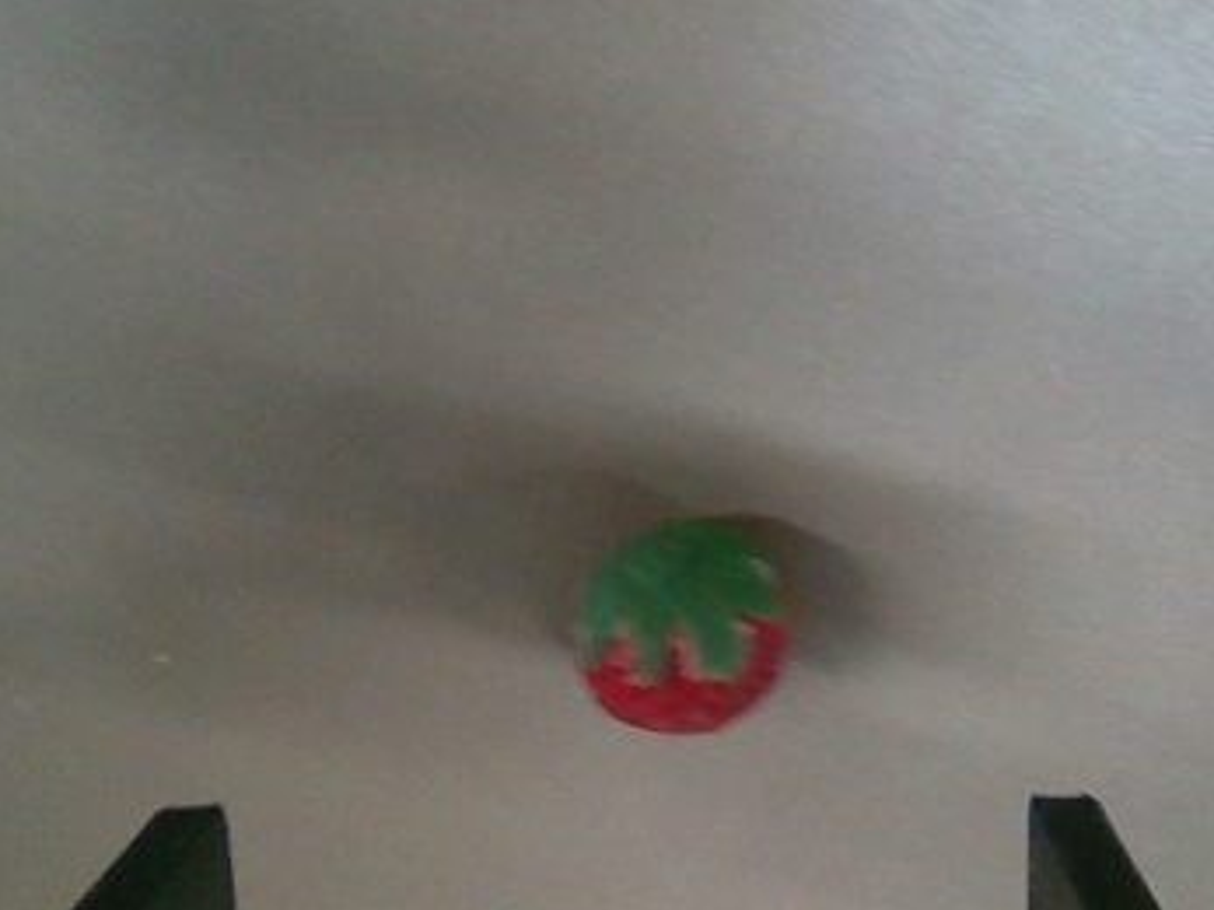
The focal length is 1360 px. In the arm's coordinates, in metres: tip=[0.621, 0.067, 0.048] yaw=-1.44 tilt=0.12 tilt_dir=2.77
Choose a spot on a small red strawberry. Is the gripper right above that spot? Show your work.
Small red strawberry: pixel (687, 631)
Where the gripper would land: (654, 713)
Offset right in the picture ≈ 0.005 m
Offset up in the picture ≈ 0.012 m
Picture right, in the arm's axes = (cos(yaw), sin(yaw)) = (cos(-1.44), sin(-1.44)) = (0.130, -0.991)
Picture up, in the arm's axes = (-sin(yaw), cos(yaw)) = (0.991, 0.130)
Move = offset right * picture right + offset up * picture up = 0.005 * (0.130, -0.991) + 0.012 * (0.991, 0.130) = (0.013, -0.003) m
Target = tip + move = (0.621, 0.067) + (0.013, -0.003) = (0.634, 0.064) m
Distance to move = sqrt(0.013^2 + (-0.003)^2) = 0.013 m
Lined up (within 0.02 m)? 0.013 < 0.02, so yes
